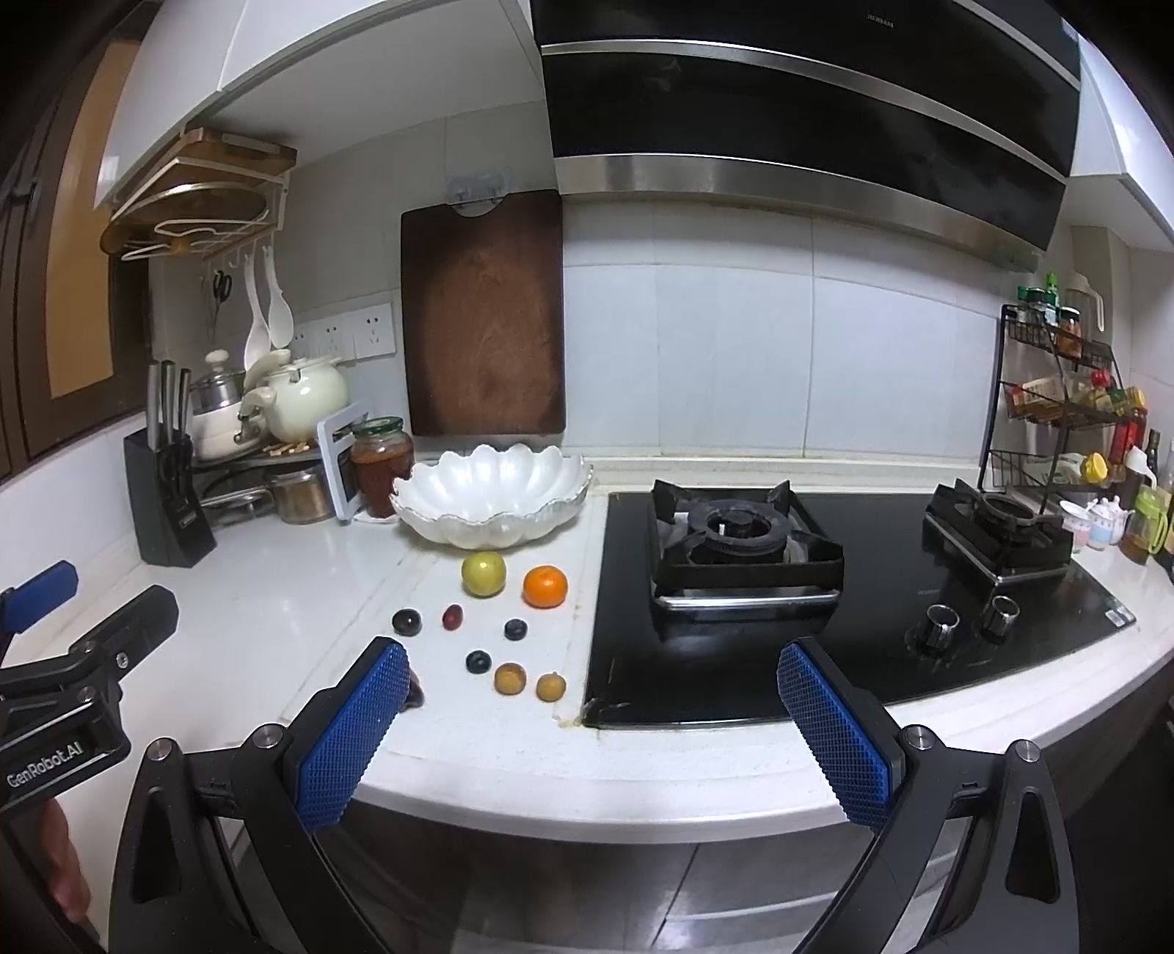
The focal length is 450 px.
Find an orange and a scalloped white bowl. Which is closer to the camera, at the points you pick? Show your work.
Orange: pixel (544, 588), depth ~ 43.8 cm
Scalloped white bowl: pixel (491, 498), depth ~ 69.7 cm
Depths: 43.8 < 69.7
Closer to the camera: orange
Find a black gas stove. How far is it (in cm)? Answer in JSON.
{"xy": [711, 581], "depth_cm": 42.1}
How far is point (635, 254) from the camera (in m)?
0.613
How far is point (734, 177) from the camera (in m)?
0.465
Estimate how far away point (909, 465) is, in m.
0.690
